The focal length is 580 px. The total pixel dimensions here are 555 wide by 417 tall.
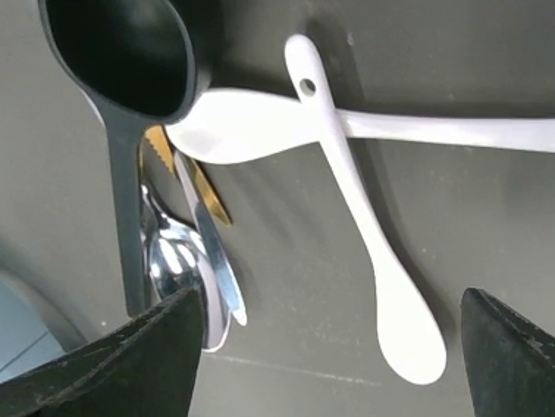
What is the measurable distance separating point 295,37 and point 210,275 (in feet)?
0.34

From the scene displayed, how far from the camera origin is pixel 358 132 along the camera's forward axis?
0.527ft

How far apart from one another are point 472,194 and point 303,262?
7.0cm

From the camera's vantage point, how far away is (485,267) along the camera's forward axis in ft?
0.58

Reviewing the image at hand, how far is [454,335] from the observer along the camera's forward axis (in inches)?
7.82

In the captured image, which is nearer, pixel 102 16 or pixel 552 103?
pixel 552 103

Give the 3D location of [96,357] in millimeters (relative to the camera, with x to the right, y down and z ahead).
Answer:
(-30, 25, 100)

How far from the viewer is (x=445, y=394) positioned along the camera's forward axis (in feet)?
0.72

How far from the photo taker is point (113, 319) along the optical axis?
0.29 meters

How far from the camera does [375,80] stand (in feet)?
0.51

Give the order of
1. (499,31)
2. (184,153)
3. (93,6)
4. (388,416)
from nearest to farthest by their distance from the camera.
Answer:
1. (499,31)
2. (93,6)
3. (184,153)
4. (388,416)

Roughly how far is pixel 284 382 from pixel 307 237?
92 mm

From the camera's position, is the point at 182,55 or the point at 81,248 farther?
the point at 81,248

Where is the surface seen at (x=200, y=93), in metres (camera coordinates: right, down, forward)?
(-0.020, -0.030, 0.153)

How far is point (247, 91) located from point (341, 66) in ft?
0.09

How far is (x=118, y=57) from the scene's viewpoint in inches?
6.53

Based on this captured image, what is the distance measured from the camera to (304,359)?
0.801 feet

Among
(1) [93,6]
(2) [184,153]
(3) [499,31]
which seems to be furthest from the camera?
(2) [184,153]

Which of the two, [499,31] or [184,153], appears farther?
[184,153]

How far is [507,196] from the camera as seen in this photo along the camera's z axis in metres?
0.16

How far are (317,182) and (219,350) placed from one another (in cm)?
11.7

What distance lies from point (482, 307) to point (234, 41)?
0.329 ft

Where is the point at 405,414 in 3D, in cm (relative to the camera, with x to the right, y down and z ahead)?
(5.5, 8.8, 23.8)
